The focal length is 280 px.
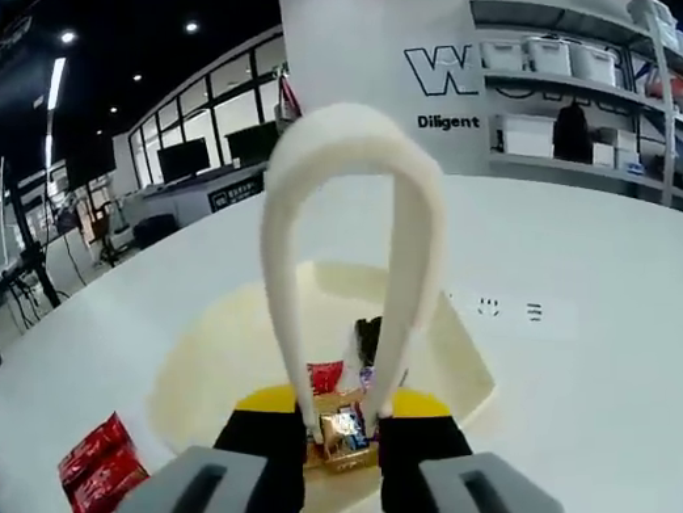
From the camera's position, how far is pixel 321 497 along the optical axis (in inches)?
3.77

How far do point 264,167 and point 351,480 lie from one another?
2.284 metres

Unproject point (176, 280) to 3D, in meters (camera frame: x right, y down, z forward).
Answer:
(-0.245, 0.034, 0.358)

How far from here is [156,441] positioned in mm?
129

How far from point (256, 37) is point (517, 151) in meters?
3.292

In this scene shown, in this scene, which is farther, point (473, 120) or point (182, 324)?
point (473, 120)

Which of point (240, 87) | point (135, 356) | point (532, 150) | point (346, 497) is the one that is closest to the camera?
point (346, 497)

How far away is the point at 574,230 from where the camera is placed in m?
0.309

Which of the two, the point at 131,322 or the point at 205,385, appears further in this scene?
the point at 131,322

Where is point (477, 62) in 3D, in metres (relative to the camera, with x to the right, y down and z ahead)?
(0.818, -1.167, 1.205)

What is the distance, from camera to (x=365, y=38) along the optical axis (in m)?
1.807

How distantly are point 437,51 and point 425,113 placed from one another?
0.554 m

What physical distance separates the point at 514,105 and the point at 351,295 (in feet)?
6.732

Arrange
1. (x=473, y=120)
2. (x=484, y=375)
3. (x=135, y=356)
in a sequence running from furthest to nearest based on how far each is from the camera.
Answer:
1. (x=473, y=120)
2. (x=135, y=356)
3. (x=484, y=375)

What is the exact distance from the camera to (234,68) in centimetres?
298.6

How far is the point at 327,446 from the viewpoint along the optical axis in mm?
102

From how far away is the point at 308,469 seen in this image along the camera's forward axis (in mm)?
108

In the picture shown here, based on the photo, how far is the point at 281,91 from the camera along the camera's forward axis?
2162mm

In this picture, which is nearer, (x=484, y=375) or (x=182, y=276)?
(x=484, y=375)

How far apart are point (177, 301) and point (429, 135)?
7.138 feet

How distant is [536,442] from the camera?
100mm

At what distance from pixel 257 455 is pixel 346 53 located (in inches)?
103.19

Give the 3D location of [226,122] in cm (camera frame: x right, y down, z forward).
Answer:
(-167.9, -196.1, 344.6)
